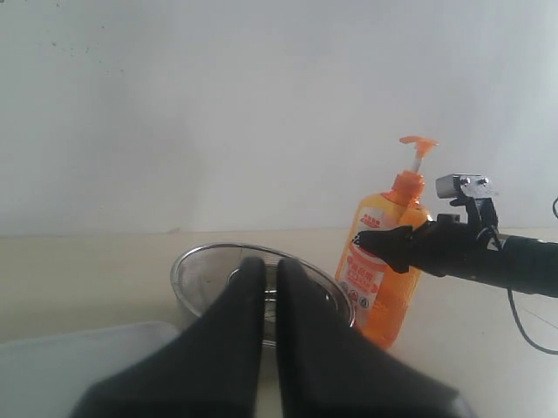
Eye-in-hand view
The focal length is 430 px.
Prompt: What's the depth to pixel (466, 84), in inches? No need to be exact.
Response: The depth is 39 in.

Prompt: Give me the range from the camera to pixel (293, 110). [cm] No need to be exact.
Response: The camera is 79 cm from pixel (293, 110).

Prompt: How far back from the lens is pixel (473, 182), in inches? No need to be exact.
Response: It's 17 in away.

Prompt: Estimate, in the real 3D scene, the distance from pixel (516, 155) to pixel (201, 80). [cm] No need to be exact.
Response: It comes to 100 cm.

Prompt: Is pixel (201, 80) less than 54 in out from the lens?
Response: yep

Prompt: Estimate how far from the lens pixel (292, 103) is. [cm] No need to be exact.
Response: 78 cm from the camera.

